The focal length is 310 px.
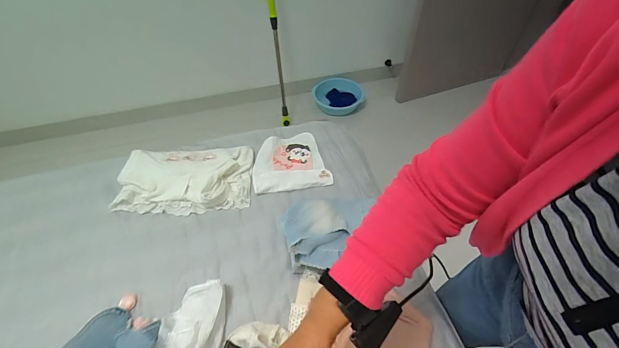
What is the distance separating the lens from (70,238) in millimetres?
807

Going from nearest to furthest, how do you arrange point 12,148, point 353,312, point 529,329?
point 353,312 → point 529,329 → point 12,148

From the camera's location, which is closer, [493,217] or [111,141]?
[493,217]

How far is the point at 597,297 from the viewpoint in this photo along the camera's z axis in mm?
209

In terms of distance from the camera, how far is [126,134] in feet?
6.505

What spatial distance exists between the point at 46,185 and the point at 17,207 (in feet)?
0.290

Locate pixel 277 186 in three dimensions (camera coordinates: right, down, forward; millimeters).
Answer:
(-92, 37, 888)

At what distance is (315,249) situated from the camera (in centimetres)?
67.6

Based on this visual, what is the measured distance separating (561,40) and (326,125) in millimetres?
867

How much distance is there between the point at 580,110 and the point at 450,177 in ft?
0.437

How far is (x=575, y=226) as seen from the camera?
0.704 ft

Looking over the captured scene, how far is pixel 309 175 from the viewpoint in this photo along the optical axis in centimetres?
92.6

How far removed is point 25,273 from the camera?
745 mm

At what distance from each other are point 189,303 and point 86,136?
178.2cm

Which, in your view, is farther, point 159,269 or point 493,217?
point 159,269

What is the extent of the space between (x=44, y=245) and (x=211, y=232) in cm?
43.1

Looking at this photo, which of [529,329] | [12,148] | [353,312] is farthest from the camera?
[12,148]

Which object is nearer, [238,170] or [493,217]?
[493,217]

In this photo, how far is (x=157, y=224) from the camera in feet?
2.694

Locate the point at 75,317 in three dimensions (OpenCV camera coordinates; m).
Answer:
(-0.517, 0.317, 0.680)

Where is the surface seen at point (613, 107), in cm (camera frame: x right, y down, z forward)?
(18.2, -4.0, 18.4)

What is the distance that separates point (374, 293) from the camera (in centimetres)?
34.8

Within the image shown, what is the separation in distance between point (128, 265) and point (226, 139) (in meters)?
0.451
